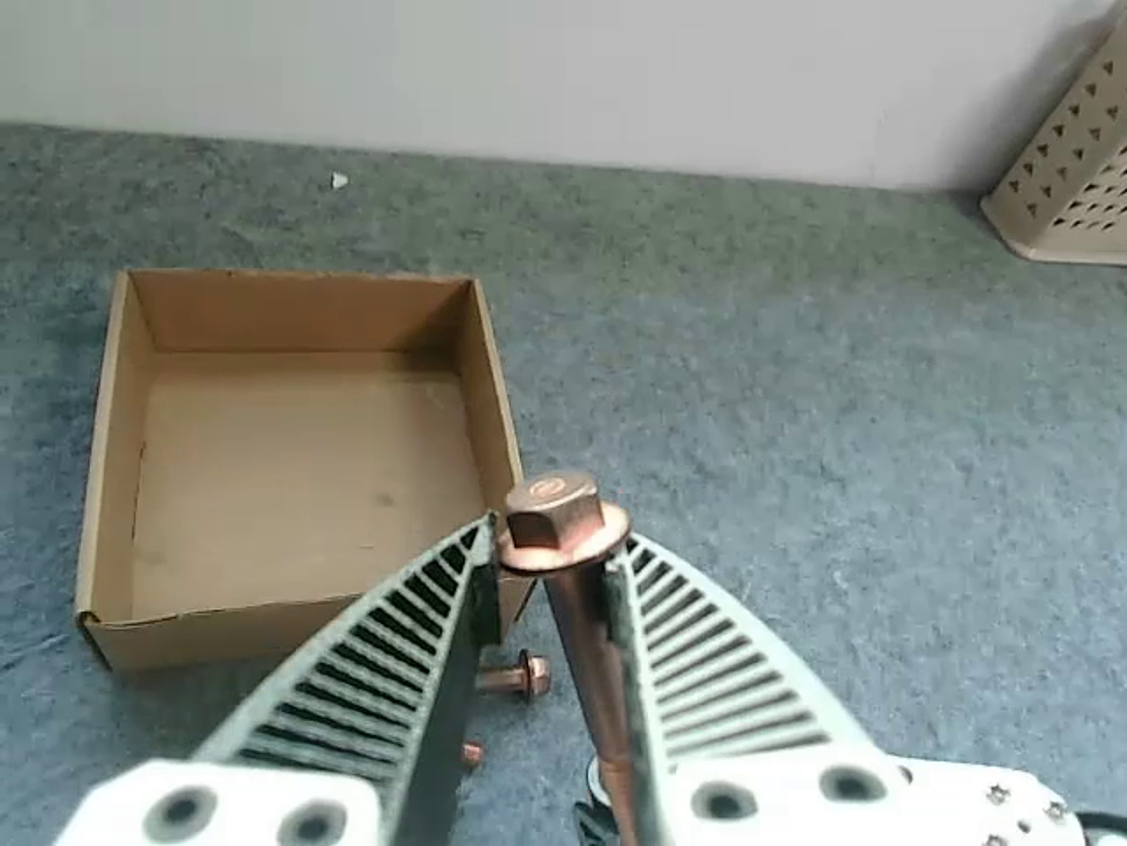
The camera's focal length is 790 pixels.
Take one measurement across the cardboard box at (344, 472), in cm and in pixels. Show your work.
True span ≈ 14.9 cm
Opposite edges: (91, 467), (519, 476)
Span in the image = sqrt((519 - 91)^2 + (476 - 467)^2) = 428 px
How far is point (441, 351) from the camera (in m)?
0.400
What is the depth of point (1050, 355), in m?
0.528
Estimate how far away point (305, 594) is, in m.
0.312
